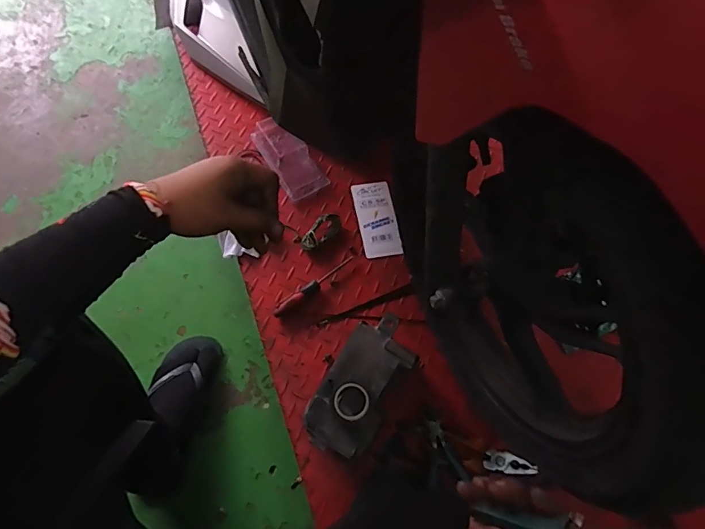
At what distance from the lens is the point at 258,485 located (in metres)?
0.78

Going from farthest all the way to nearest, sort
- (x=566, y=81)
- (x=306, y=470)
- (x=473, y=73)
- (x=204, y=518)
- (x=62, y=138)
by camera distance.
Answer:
(x=62, y=138)
(x=204, y=518)
(x=306, y=470)
(x=473, y=73)
(x=566, y=81)

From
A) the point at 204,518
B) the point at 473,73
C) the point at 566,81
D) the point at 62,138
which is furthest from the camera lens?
the point at 62,138

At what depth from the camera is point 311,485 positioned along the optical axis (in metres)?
0.65

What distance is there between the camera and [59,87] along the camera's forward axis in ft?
3.43

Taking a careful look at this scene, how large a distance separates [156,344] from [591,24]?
847mm

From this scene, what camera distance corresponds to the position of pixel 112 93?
1.05 meters

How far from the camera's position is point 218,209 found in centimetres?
41.0

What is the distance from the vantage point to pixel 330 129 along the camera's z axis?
59.9 cm

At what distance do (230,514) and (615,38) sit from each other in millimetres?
825

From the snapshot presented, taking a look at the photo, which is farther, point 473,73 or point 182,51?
point 182,51

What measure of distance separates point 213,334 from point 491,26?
0.76 meters

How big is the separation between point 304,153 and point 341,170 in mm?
80

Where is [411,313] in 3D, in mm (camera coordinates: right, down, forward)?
(95, 79, 761)

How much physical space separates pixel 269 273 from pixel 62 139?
0.67m

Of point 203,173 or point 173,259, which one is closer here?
point 203,173

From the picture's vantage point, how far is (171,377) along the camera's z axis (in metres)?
0.79

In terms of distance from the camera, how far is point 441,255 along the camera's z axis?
0.50m

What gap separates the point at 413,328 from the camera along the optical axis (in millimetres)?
757

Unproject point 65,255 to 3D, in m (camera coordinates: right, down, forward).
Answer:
(-0.227, -0.008, 0.340)

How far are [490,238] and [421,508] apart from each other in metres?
0.38

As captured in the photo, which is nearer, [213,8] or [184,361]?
[184,361]

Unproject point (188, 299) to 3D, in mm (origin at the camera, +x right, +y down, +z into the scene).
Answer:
(-333, 70, 892)
